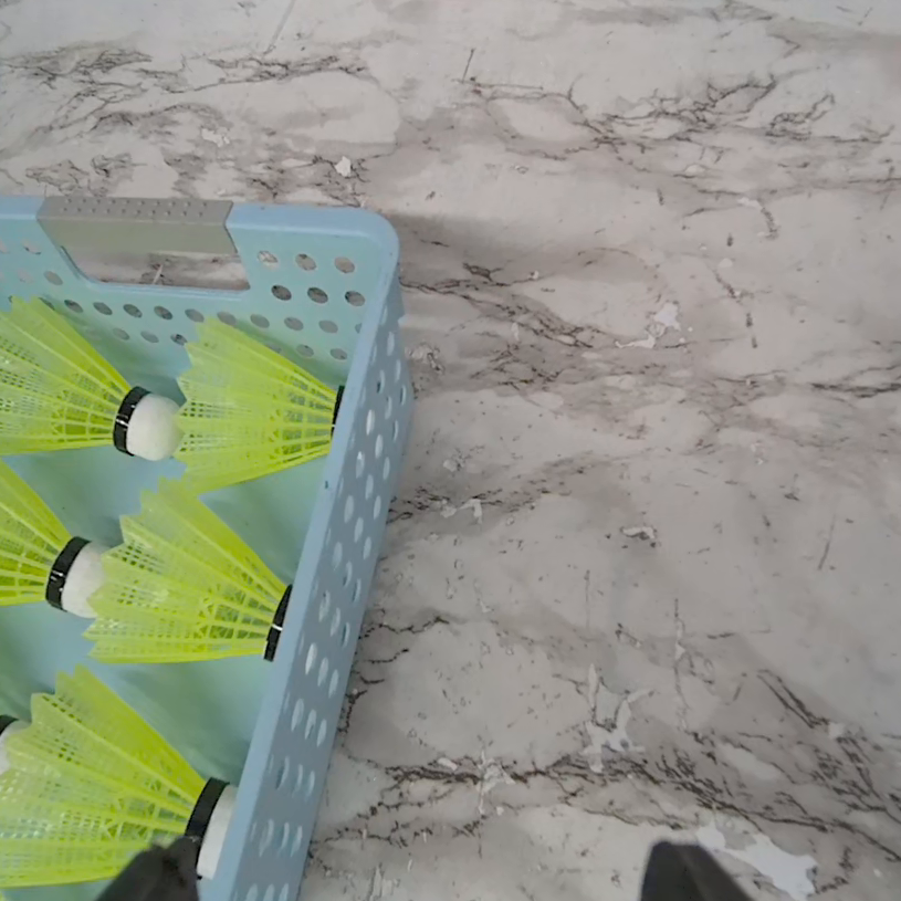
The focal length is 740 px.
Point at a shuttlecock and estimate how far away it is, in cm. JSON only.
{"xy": [49, 397], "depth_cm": 28.8}
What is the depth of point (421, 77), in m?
0.40
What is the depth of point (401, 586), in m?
0.28
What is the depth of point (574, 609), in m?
0.26
